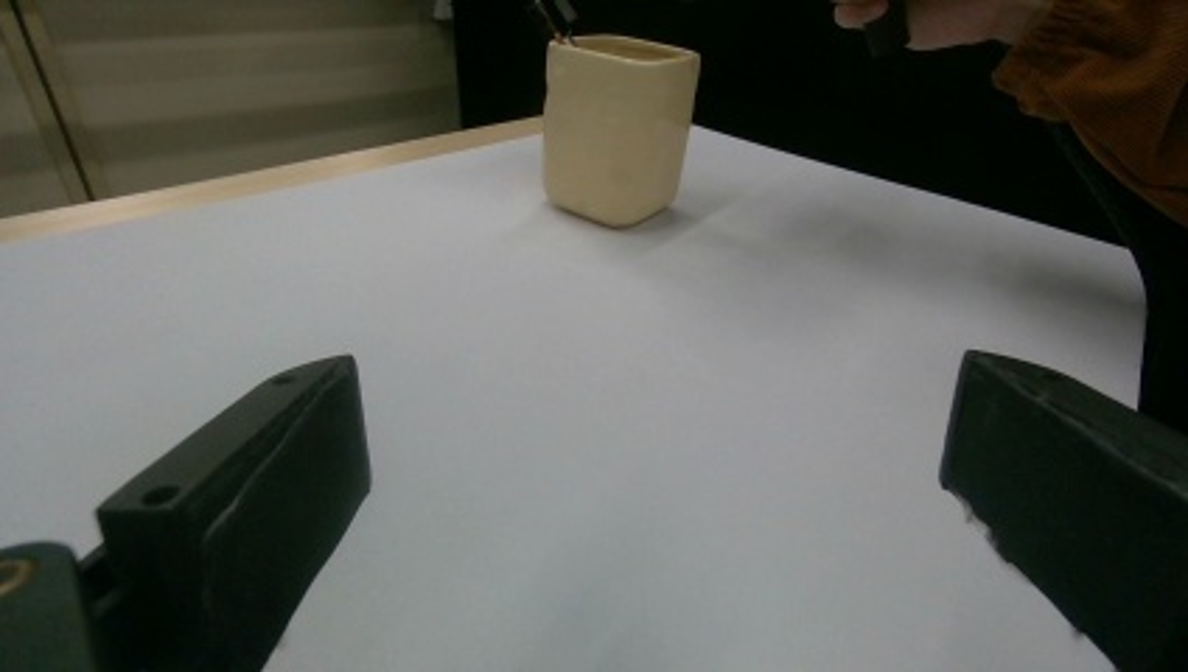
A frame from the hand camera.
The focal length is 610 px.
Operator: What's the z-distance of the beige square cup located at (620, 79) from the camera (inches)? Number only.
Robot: 14.3
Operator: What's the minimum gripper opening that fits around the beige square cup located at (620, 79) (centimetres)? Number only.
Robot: 9.6
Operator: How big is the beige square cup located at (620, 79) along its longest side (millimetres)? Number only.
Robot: 136
